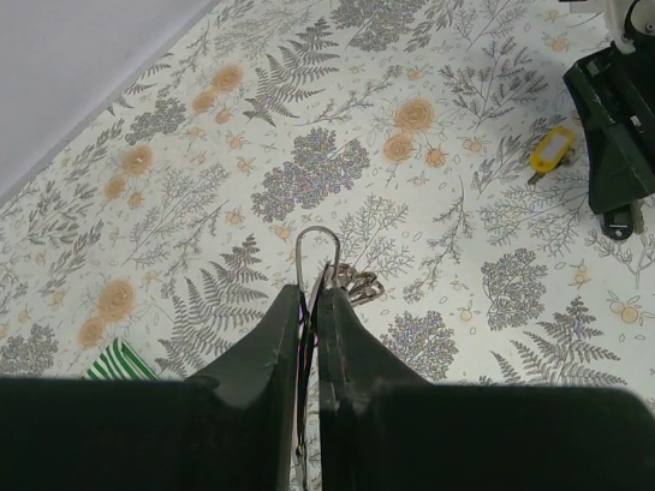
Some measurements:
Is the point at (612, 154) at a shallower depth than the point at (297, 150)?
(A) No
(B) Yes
B
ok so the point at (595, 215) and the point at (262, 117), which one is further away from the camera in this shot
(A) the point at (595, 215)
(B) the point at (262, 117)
B
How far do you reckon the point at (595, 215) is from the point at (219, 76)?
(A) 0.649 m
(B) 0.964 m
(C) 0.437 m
C
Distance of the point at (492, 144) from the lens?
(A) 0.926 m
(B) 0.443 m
B
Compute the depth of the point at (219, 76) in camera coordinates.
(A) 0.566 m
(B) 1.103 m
A
